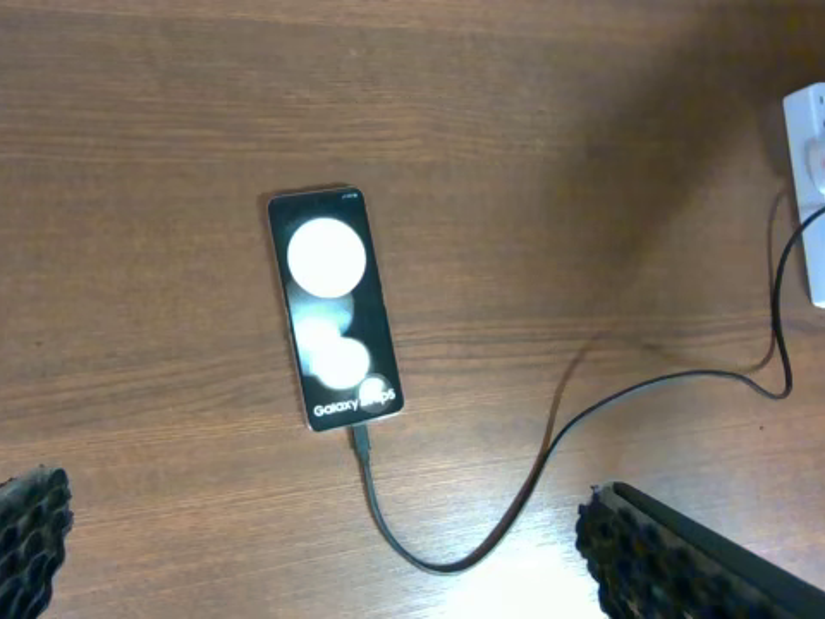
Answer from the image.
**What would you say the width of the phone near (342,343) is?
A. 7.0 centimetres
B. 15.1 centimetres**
A

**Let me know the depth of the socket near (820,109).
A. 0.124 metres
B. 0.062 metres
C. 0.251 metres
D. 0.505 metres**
D

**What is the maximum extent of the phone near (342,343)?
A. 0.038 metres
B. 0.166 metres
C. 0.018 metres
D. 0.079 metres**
B

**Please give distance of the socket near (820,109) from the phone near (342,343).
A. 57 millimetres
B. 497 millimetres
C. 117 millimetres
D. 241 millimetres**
B

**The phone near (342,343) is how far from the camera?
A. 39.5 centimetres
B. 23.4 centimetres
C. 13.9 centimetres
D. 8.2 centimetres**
A

